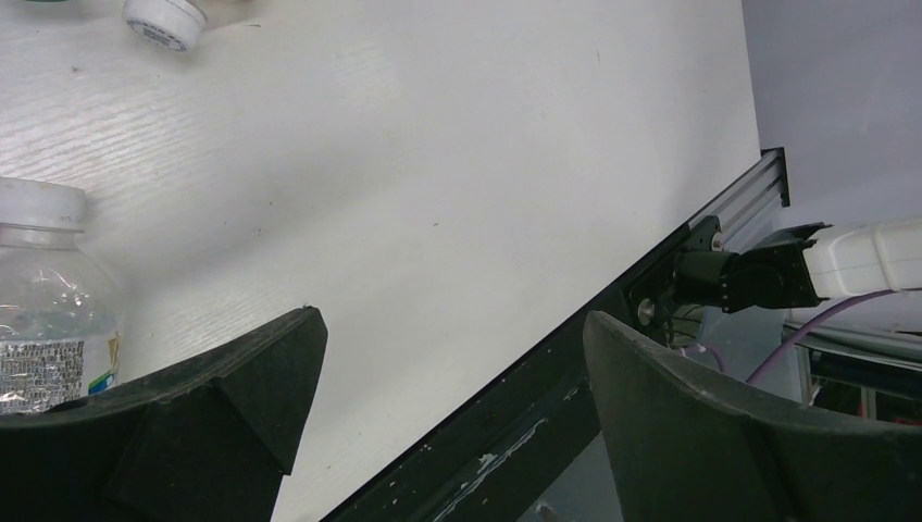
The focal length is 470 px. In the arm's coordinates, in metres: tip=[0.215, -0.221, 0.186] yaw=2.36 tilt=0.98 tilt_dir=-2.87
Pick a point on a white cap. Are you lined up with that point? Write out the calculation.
White cap: at (39, 206)
Where the gripper would land if lowered straight down: (293, 273)
Gap right in the image ≈ -0.113 m
Gap up in the image ≈ 0.037 m
Image right, in the arm's axes = (cos(yaw), sin(yaw)) = (cos(2.36), sin(2.36)) = (-0.710, 0.704)
Image up, in the arm's axes = (-sin(yaw), cos(yaw)) = (-0.704, -0.710)
Move = gap right × image right + gap up × image up = -0.113 × (-0.710, 0.704) + 0.037 × (-0.704, -0.710) = (0.054, -0.106) m
Target = tip + move = (0.215, -0.221) + (0.054, -0.106) = (0.269, -0.327) m
Length of the move = √(0.054² + (-0.106)²) = 0.119 m
Lined up (within 0.02 m)? 0.119 ≥ 0.02, so no
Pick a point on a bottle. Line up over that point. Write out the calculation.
Bottle: at (62, 318)
Where the gripper would land if lowered straight down: (293, 273)
Gap right in the image ≈ -0.108 m
Gap up in the image ≈ -0.008 m
Image right, in the arm's axes = (cos(yaw), sin(yaw)) = (cos(2.36), sin(2.36)) = (-0.710, 0.704)
Image up, in the arm's axes = (-sin(yaw), cos(yaw)) = (-0.704, -0.710)
Move = gap right × image right + gap up × image up = -0.108 × (-0.710, 0.704) + (-0.008) × (-0.704, -0.710) = (0.082, -0.070) m
Target = tip + move = (0.215, -0.221) + (0.082, -0.070) = (0.297, -0.291) m
Length of the move = √(0.082² + (-0.070)²) = 0.108 m
Lined up before moving (within 0.02 m)? 0.108 ≥ 0.02, so no
